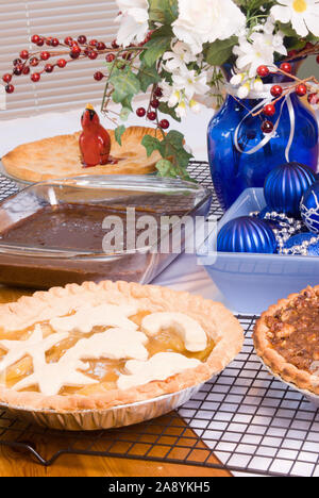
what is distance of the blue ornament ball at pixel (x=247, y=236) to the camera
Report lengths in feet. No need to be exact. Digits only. 4
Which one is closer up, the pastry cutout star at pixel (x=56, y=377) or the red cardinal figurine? pastry cutout star
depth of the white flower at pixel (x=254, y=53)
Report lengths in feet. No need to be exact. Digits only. 4
